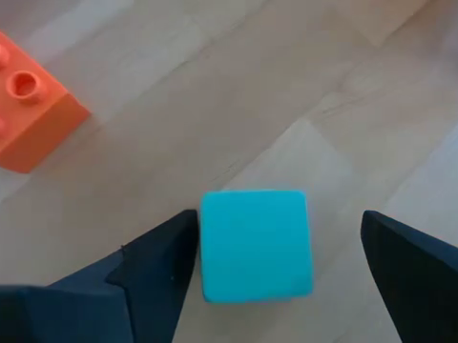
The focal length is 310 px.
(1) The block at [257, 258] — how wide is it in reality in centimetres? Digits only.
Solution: 2.9
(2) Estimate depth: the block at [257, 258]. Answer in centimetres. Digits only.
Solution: 8.1
